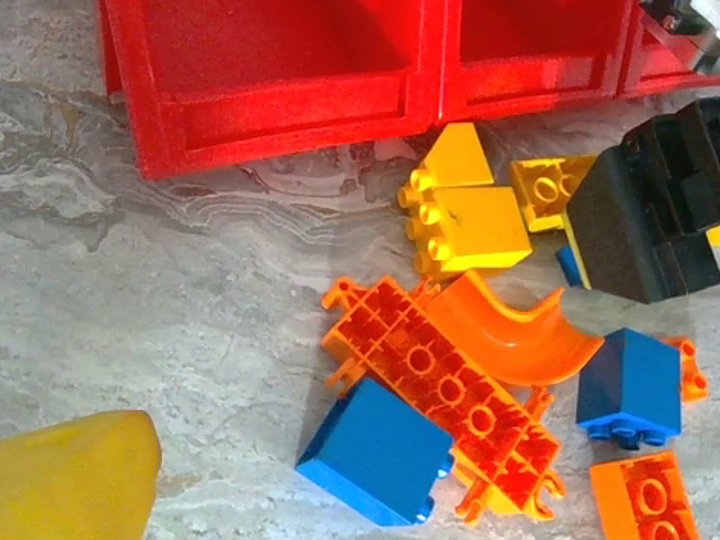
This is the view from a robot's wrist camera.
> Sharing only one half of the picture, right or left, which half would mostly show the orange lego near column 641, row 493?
right
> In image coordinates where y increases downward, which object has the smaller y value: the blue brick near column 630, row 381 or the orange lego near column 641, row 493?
the blue brick
